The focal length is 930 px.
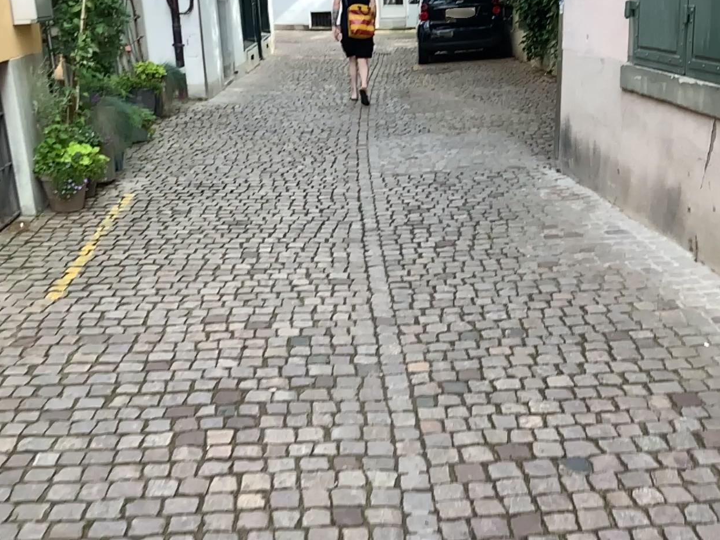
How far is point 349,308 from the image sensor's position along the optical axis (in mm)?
4228

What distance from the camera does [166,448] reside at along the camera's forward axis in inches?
119

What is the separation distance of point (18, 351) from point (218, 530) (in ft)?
5.43

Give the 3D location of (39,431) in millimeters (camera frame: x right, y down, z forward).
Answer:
(-1081, 543, 3159)

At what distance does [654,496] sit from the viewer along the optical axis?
2.64m

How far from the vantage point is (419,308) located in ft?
13.8

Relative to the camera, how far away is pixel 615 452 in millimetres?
2891

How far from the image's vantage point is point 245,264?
16.0 ft

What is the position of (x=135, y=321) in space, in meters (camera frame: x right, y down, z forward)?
(-0.99, 0.23, 4.13)

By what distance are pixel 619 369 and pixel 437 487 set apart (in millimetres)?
1056

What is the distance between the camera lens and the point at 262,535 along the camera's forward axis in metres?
2.55

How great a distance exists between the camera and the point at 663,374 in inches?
134

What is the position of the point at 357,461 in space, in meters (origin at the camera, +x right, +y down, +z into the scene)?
(-0.01, 0.60, 2.94)

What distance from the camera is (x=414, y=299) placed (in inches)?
169
